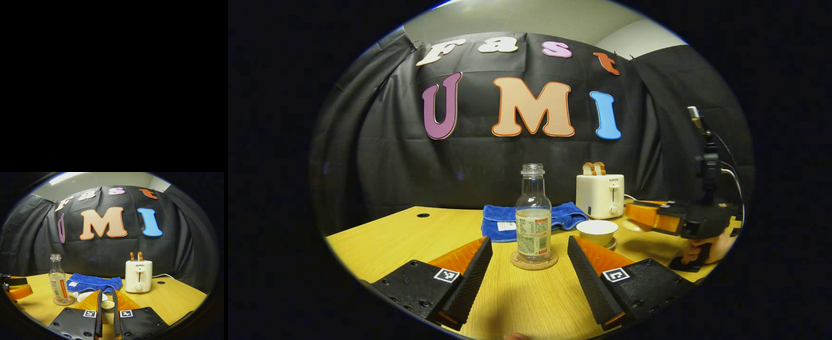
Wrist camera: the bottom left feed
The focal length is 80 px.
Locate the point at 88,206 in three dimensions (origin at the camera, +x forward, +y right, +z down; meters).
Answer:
(0.574, -0.226, -0.577)

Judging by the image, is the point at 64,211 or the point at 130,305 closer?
the point at 130,305

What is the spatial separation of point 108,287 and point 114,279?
0.102 m

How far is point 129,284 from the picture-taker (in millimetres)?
323

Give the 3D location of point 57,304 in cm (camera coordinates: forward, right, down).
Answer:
(16.3, -20.4, 21.0)

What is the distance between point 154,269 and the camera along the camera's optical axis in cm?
50.2

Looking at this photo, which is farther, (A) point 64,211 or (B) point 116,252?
(A) point 64,211

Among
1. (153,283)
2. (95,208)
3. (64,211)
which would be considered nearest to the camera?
(153,283)

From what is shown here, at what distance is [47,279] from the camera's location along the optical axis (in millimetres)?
413

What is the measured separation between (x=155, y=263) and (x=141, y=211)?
20.04 inches

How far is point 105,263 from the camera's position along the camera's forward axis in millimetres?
578

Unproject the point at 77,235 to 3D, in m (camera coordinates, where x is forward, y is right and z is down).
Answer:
(0.593, -0.304, -0.213)

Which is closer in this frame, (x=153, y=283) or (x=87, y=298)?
(x=87, y=298)

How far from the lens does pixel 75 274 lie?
0.498 meters

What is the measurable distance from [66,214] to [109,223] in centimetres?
56.4

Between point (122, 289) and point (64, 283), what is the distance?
1.004 feet

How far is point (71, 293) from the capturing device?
0.932ft

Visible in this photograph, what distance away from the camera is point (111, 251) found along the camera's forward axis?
1.834 feet

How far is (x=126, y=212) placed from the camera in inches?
20.46

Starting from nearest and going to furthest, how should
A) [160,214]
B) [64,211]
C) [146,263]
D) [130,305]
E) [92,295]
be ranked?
[130,305] → [92,295] → [146,263] → [160,214] → [64,211]

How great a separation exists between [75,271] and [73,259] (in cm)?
13.9

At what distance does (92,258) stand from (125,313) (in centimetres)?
56.6

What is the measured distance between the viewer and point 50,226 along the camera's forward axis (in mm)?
695
